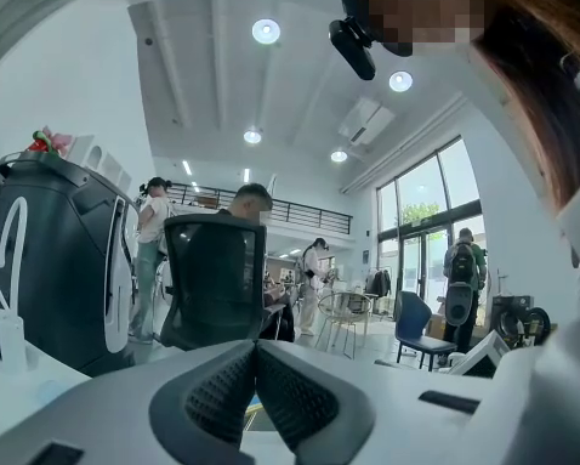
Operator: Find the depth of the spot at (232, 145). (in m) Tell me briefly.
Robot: Relative to the camera, the spot at (232, 145) sits at a depth of 6.319 meters.
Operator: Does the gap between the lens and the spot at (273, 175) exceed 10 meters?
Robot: No
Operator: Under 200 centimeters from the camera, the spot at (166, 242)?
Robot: Yes
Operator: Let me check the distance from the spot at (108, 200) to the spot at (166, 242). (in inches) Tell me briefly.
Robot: The distance separating the spot at (108, 200) and the spot at (166, 242) is roughly 12.5 inches.
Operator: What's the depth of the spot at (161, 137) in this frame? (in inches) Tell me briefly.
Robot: The range from the camera to the spot at (161, 137) is 214.7 inches.
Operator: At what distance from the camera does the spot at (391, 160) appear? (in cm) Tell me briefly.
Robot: The camera sees the spot at (391, 160) at a depth of 579.0 centimeters.
